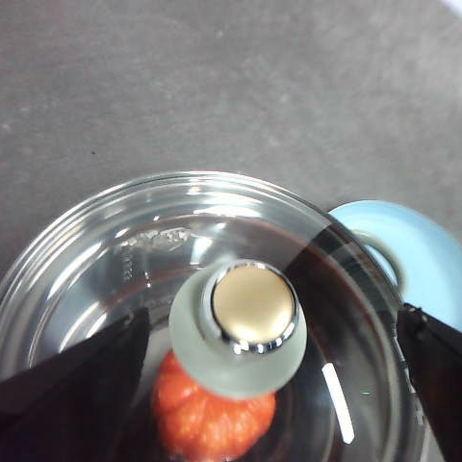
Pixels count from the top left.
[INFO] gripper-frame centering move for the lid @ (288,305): Right by 0.6 cm, then down by 3.4 cm.
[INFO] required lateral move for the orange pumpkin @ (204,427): Left.
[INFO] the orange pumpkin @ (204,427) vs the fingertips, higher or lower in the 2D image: Lower.
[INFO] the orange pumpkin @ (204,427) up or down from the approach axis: Down.
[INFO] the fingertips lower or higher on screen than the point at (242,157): Lower.
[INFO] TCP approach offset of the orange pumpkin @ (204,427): 8.4 cm.
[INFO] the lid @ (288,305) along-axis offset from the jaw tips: 6.7 cm.
